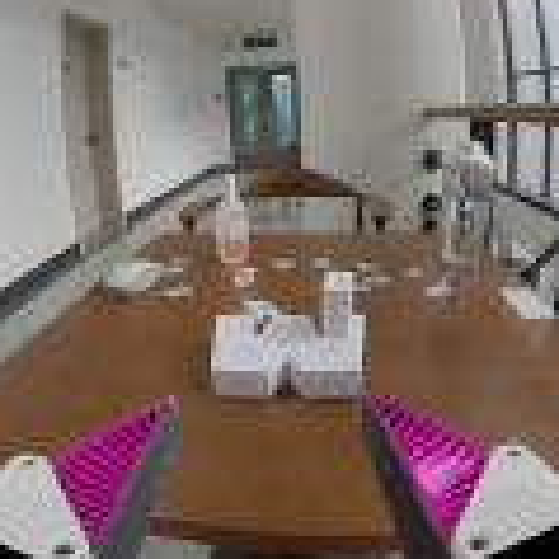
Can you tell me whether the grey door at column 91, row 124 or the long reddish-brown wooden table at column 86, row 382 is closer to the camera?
the long reddish-brown wooden table
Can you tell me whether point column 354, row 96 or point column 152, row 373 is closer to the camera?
point column 152, row 373
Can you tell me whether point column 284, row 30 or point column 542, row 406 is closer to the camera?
point column 542, row 406
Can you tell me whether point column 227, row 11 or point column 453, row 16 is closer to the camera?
point column 453, row 16
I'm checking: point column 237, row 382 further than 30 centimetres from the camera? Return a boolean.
true
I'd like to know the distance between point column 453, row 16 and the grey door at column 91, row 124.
336 centimetres
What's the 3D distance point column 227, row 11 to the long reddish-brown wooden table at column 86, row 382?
602 centimetres
